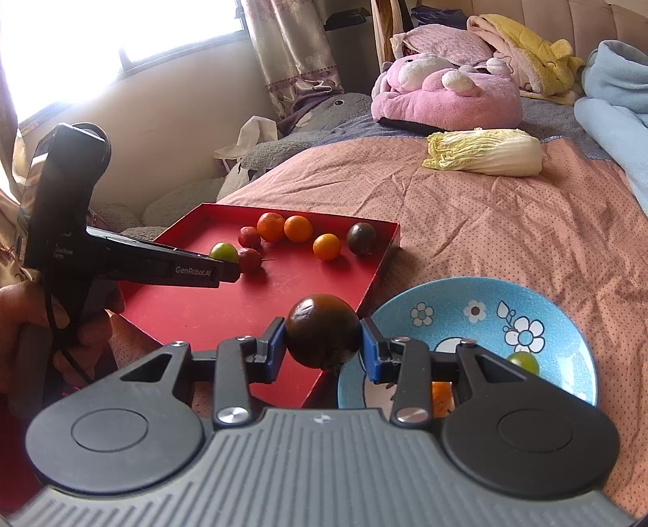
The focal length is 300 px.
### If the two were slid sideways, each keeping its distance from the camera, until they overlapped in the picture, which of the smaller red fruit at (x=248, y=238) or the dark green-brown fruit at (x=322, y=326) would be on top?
The dark green-brown fruit.

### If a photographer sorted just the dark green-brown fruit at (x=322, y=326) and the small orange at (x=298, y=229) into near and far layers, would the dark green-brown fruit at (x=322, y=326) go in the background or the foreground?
The foreground.

